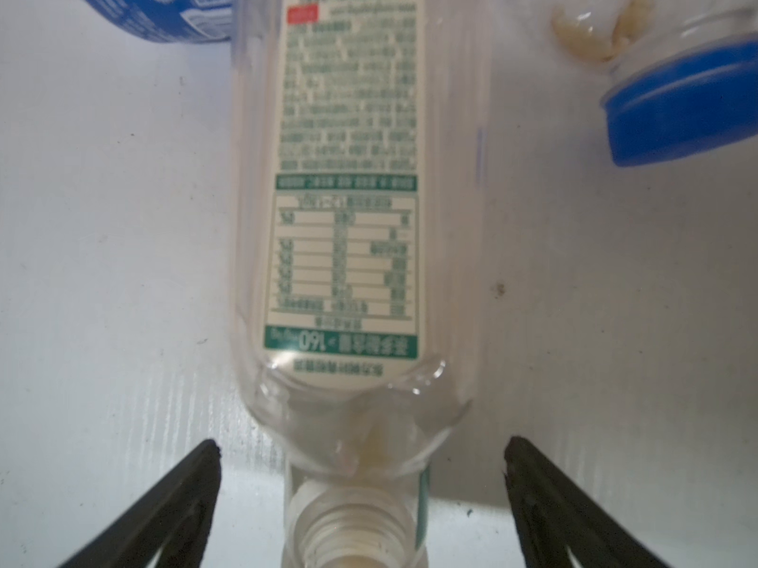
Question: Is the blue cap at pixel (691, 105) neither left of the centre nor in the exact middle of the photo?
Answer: yes

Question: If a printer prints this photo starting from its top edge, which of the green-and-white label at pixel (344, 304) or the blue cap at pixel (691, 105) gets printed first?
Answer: the blue cap

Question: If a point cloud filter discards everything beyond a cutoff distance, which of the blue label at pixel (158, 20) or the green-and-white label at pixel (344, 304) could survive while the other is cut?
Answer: the green-and-white label

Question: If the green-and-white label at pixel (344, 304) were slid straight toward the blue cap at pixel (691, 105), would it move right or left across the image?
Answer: right

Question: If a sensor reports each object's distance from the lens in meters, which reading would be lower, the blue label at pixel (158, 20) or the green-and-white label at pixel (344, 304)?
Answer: the green-and-white label

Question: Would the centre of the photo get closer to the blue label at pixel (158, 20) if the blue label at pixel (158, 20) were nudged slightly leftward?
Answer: no

